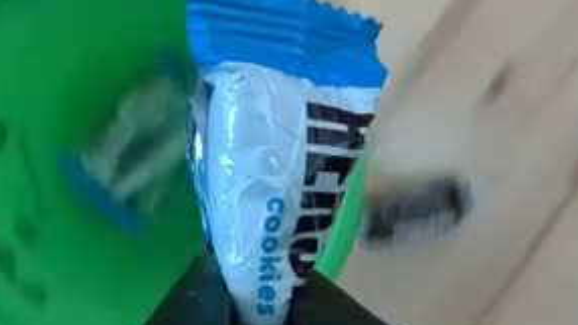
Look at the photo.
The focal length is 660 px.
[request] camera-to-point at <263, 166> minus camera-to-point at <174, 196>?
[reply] -9.9 inches
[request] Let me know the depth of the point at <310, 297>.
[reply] 3.5 inches
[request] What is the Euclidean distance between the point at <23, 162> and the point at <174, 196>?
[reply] 3.2 inches
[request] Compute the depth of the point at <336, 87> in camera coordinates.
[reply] 3.7 inches
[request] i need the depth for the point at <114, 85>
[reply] 13.2 inches
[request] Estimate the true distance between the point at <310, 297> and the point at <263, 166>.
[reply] 0.7 inches
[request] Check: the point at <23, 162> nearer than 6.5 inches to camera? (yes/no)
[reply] no
